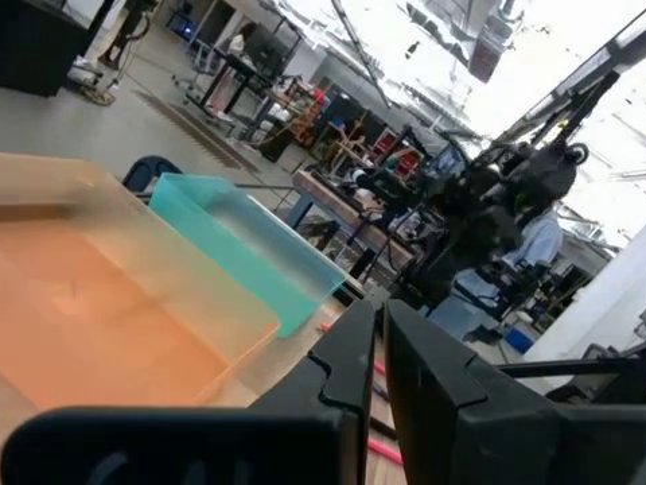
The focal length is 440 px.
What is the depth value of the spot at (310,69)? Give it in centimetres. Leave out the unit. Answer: 481.6
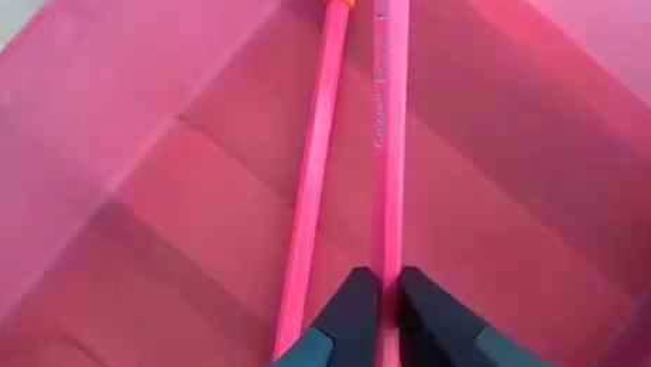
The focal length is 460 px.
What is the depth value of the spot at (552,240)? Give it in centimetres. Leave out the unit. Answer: 15.7
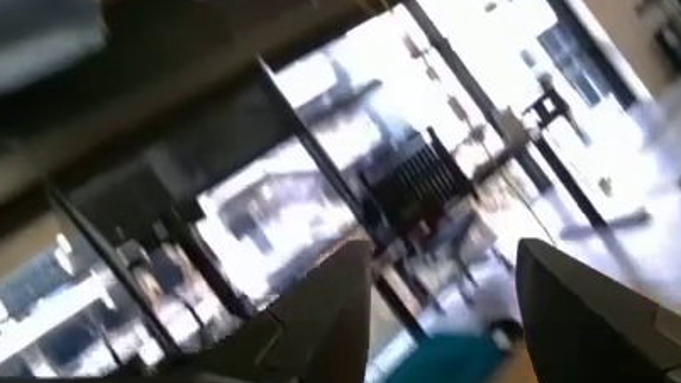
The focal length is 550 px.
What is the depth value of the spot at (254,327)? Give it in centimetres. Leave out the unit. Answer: 7.1
